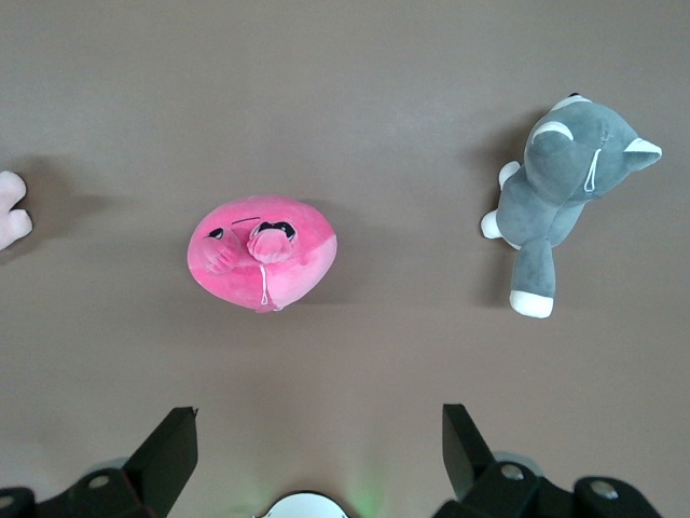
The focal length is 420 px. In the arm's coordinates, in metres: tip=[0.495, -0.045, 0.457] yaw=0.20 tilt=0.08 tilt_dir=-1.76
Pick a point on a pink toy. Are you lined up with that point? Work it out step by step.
Pink toy: at (260, 250)
Spot straight below the gripper: (346, 242)
Offset right in the picture: about -0.084 m
Offset up in the picture: about 0.020 m
Picture right, in the arm's axes = (cos(yaw), sin(yaw)) = (cos(0.20), sin(0.20)) = (0.980, 0.199)
Picture up, in the arm's axes = (-sin(yaw), cos(yaw)) = (-0.199, 0.980)
Move = offset right * picture right + offset up * picture up = -0.084 * (0.980, 0.199) + 0.020 * (-0.199, 0.980) = (-0.086, 0.003) m
New position = tip + move = (0.495, -0.045) + (-0.086, 0.003) = (0.409, -0.042) m
Length of the move = sqrt((-0.086)^2 + 0.003^2) = 0.086 m
Lined up (within 0.02 m)? 0.086 >= 0.02, so no
